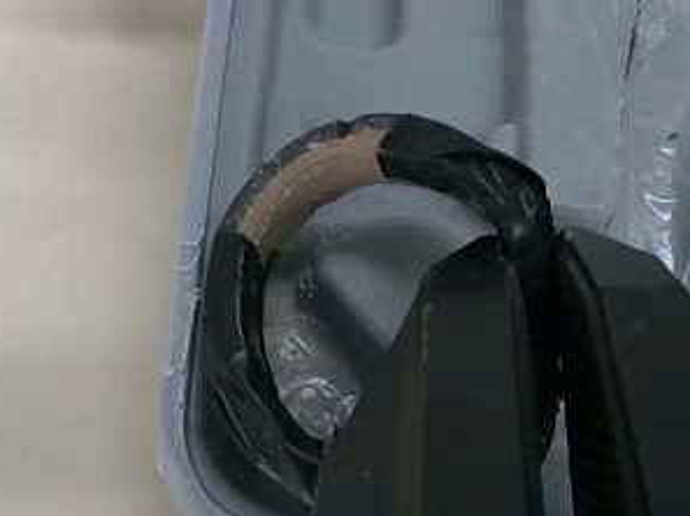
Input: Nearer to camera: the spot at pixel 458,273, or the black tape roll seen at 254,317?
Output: The spot at pixel 458,273
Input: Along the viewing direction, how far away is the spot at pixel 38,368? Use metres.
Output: Approximately 0.126 metres
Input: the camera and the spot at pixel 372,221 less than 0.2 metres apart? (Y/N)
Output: Y
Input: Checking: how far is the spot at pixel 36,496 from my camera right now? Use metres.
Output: Approximately 0.121 metres
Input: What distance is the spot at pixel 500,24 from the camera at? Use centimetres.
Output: Approximately 13.6 centimetres
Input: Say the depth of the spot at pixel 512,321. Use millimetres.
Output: Approximately 77 millimetres
